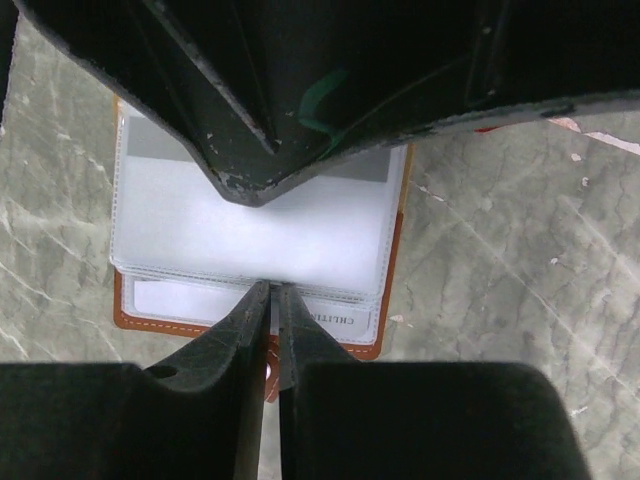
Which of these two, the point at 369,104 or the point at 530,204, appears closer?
the point at 369,104

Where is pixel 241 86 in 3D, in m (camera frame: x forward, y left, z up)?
(0.073, 0.014, 0.026)

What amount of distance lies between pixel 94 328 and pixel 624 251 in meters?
0.20

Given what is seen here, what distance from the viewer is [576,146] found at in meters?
0.15

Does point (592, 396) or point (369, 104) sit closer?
point (369, 104)

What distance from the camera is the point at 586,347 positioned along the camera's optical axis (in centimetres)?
16.8

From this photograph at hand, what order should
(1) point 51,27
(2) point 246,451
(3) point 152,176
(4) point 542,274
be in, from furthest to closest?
(4) point 542,274 > (3) point 152,176 > (2) point 246,451 > (1) point 51,27

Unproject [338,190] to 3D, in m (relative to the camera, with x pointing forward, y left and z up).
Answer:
(0.141, -0.006, 0.016)

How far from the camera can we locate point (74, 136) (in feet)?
0.49

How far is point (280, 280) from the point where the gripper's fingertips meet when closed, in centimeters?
0.5

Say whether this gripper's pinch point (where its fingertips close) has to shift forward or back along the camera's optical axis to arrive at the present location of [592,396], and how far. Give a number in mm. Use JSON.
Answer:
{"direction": "forward", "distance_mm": 25}

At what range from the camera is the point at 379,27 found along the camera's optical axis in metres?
0.06

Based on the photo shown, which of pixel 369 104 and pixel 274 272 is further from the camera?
pixel 274 272

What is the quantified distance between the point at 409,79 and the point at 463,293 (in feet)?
0.37

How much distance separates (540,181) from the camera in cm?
15.2

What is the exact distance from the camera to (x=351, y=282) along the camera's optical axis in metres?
0.15

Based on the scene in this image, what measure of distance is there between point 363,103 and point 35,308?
16.4cm

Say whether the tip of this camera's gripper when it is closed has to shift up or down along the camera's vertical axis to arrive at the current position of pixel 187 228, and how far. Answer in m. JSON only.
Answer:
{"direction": "up", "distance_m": 0.022}

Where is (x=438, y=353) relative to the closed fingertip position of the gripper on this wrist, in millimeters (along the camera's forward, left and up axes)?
(22, -62, -26)

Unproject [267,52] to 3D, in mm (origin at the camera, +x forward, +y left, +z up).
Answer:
(70, 9, 31)

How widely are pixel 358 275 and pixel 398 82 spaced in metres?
0.09

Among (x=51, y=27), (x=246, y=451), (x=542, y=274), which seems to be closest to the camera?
(x=51, y=27)

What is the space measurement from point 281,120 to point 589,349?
0.497ft

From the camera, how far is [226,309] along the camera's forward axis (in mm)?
156

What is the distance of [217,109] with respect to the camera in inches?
3.41

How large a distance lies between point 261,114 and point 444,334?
0.392 feet

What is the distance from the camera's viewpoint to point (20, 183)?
155 millimetres
